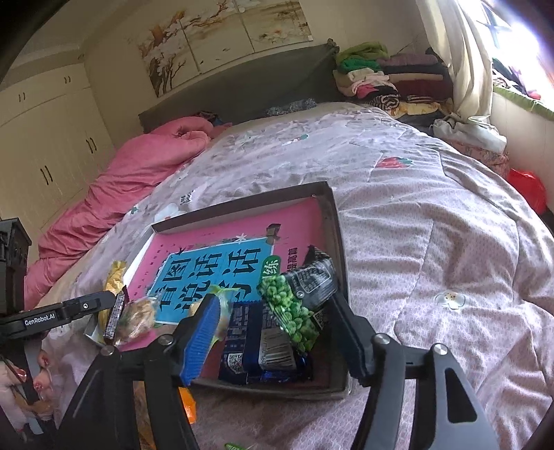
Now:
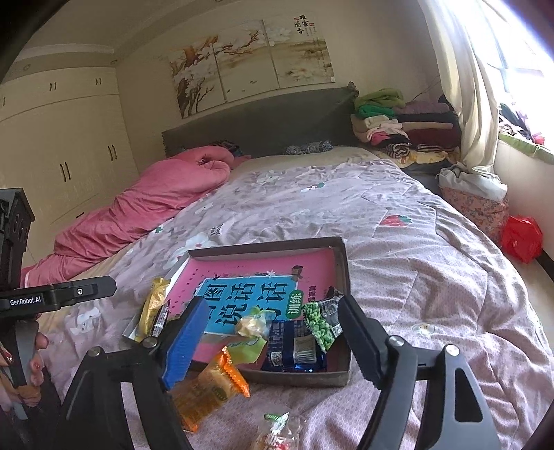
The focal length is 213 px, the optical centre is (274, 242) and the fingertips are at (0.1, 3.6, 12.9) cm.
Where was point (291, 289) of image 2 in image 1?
[265, 255]
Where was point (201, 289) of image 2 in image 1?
[164, 268]
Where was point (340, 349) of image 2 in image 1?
[332, 350]
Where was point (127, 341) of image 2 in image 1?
[89, 340]
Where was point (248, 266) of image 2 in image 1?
[216, 232]
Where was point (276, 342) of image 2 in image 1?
[237, 337]
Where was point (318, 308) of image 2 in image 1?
[287, 284]
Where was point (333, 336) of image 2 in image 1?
[318, 329]
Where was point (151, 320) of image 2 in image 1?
[108, 314]
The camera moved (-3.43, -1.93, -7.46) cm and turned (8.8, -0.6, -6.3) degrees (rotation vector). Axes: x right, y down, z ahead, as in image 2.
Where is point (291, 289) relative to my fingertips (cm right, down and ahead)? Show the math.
Match in image 1: (265, 255)
Lens distortion: small
Corrected for the turn = (265, 255) rotated by (-8.8, 0.6, 6.3) degrees = (264, 287)
Parallax in x = 264 - 291 = -27 px
Pixels from centre = 264 - 274 = -10 px
Depth = (focal length * move right - pixels from centre * move ahead) / parallax = (213 * (-3.43) - (-10) * (-7.46)) / (-27) = (-730.59 - 74.6) / (-27) = -805.19 / (-27) = 29.8 cm
Right of the camera: about 2.5 cm
Down from the camera: about 6.8 cm
From the fingertips = (right, down, depth) - fingertips = (2.5, 6.8, 29.8) - (0.1, 3.6, 12.9) = (2.4, 3.2, 16.9) cm
Between the fingers? no
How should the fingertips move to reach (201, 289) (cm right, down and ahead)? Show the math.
Match in image 1: (164, 268)
Lens distortion: too large to triangulate
Depth: about 33.9 cm
Right of the camera: about -12.3 cm
Down from the camera: about 8.1 cm
From the fingertips = (right, down, depth) - fingertips = (-12.3, 8.1, 33.9) - (0.1, 3.6, 12.9) = (-12.4, 4.5, 21.0) cm
Between the fingers? no
